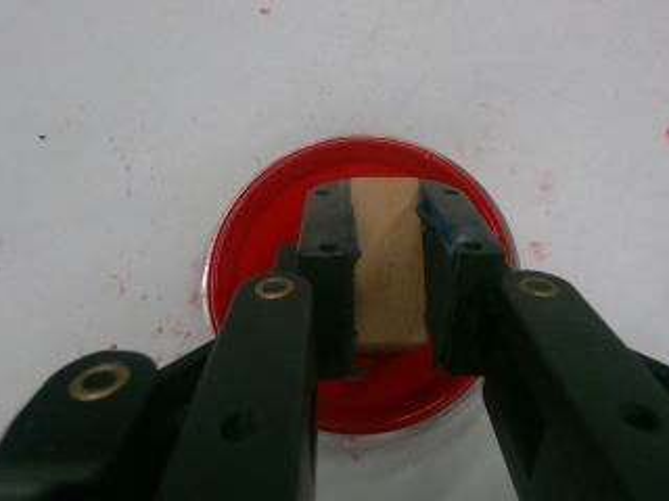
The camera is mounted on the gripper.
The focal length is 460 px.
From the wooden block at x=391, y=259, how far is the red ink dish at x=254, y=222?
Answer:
Between the wooden block at x=391, y=259 and the red ink dish at x=254, y=222, the distance is 4.1 centimeters.
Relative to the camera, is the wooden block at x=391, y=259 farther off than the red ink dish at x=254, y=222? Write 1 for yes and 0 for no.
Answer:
0
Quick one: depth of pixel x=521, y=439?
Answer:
From the viewpoint of this photo, pixel x=521, y=439 is 7.1 centimeters away.
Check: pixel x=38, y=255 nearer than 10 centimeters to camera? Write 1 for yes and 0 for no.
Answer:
0
